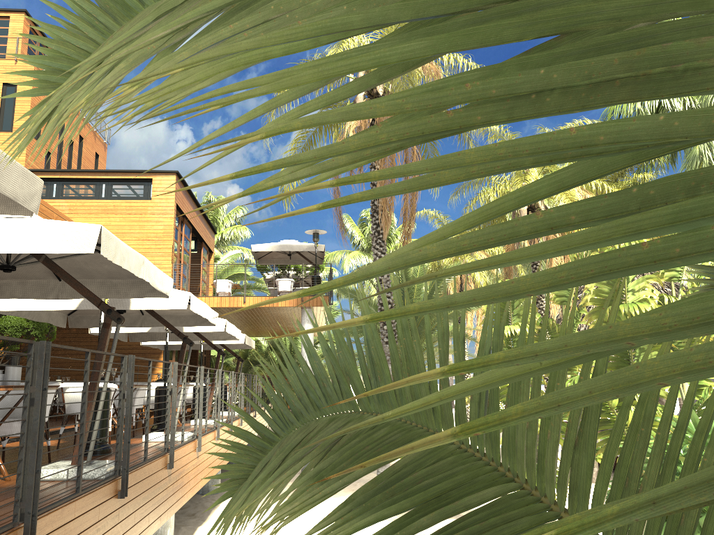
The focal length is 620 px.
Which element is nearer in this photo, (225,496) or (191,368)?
(225,496)

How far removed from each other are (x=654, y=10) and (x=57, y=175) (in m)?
20.4

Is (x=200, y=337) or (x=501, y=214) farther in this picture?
(x=200, y=337)

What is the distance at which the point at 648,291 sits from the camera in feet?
22.3

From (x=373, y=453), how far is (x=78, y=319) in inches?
393

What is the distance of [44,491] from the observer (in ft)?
14.5

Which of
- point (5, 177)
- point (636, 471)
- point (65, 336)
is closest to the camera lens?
point (636, 471)

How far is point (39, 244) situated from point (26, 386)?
130cm

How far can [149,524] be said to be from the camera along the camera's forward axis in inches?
236

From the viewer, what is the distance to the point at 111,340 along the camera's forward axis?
17.6m

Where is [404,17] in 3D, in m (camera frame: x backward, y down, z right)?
(-0.40, -0.15, 0.03)

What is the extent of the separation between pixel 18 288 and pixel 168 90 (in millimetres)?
7166

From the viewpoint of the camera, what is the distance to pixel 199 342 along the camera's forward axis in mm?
13647

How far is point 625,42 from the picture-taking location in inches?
13.0

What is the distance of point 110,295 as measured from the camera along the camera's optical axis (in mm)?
6707

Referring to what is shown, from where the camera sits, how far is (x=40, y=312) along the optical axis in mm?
8928

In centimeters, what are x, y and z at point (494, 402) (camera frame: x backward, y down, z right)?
(-91, 22, 20)

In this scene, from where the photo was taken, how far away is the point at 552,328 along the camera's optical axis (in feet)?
31.3

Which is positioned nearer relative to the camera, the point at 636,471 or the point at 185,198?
the point at 636,471

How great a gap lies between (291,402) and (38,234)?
11.8ft

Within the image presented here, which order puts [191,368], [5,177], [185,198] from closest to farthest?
[5,177] → [185,198] → [191,368]

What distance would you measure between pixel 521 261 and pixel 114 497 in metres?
5.44

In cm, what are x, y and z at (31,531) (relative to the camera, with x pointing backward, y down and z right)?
(-339, 151, -178)
